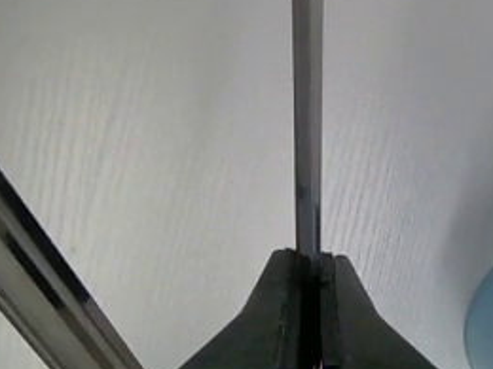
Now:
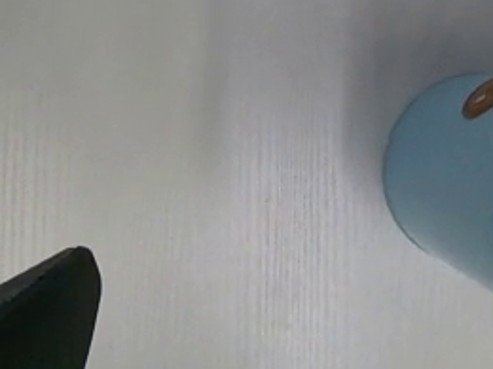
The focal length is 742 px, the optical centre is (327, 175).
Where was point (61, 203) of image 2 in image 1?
[162, 288]
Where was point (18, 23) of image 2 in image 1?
[157, 120]
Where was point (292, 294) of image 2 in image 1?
out of view
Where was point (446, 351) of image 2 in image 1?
out of view
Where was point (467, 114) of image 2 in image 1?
out of view
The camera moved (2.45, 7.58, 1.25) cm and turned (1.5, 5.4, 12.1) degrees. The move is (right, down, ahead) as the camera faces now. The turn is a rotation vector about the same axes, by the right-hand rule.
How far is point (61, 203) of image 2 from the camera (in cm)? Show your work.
Match in image 1: (162, 288)
Lens distortion: small
Corrected for the turn = (162, 288) rotated by (-1.5, -5.4, -12.1) degrees = (117, 351)
Shift in y = 351 - 203 = 148 px
Pixels from centre = 351 - 175 = 176 px
Depth = (focal length * move down - pixels from centre * move ahead) / shift = (742 * 7.58 - 176 * 1.25) / 148 = (5624.36 - 220) / 148 = 5404.36 / 148 = 36.5 cm
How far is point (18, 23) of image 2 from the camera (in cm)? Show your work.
Match in image 1: (157, 120)
Lens distortion: small
Corrected for the turn = (157, 120) rotated by (-1.5, -5.4, -12.1) degrees = (76, 183)
Shift in y = 183 - 23 = 160 px
Pixels from centre = 183 - 175 = 8 px
Depth = (focal length * move down - pixels from centre * move ahead) / shift = (742 * 7.58 - 8 * 1.25) / 160 = (5624.36 - 10) / 160 = 5614.36 / 160 = 35.1 cm
